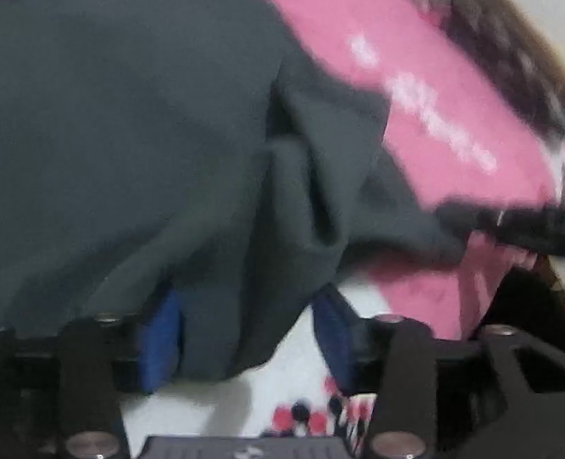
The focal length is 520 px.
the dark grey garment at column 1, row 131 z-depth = 17.9 cm.
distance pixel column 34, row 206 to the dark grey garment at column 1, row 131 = 3.5 cm.
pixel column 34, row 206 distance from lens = 17.8 cm.
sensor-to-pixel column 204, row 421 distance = 17.8 cm.
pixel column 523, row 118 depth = 61.5 cm.
